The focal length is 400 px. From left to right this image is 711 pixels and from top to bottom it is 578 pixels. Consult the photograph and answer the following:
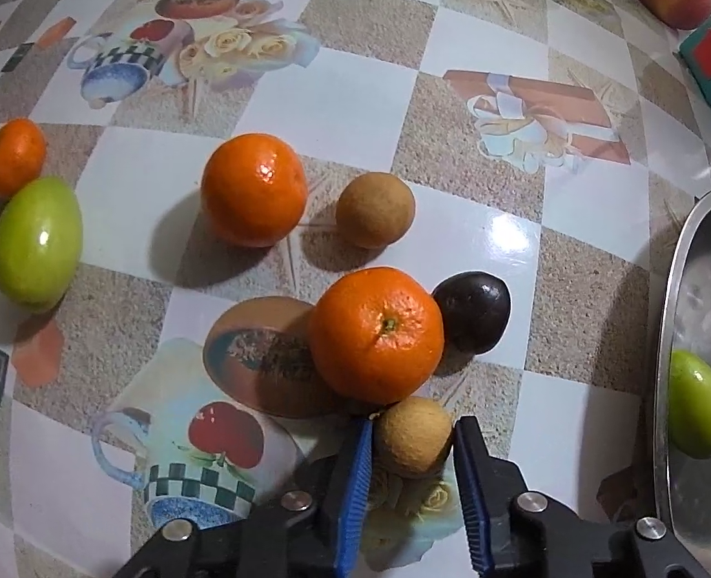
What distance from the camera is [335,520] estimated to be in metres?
0.070

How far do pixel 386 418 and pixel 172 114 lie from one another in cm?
15.2

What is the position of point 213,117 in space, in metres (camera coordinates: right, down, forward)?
(-0.062, -0.073, 0.151)

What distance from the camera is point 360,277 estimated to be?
113 millimetres

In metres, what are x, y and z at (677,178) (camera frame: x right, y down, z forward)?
(0.184, -0.071, 0.170)

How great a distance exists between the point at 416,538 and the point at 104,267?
0.507ft

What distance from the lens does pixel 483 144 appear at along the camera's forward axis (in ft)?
0.520

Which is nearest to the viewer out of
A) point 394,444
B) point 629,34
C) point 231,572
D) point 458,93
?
point 231,572

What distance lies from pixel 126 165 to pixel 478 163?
0.490 feet

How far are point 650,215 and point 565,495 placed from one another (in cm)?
14.6

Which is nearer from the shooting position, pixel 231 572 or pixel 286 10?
pixel 231 572

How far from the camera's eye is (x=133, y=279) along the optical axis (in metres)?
0.133

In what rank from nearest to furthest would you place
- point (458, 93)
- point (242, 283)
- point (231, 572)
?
point (231, 572) → point (242, 283) → point (458, 93)

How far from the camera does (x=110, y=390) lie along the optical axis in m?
0.122

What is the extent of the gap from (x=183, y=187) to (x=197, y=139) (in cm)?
2.2

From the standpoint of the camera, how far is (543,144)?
16.2 centimetres

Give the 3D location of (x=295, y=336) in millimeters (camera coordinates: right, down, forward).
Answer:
(-21, 16, 134)

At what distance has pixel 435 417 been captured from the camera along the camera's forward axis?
11.3cm

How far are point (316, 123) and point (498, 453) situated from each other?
0.148 metres

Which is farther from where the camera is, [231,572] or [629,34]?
[629,34]

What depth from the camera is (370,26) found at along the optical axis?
170mm

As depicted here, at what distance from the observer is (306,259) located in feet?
0.461

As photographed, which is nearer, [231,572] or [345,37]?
[231,572]
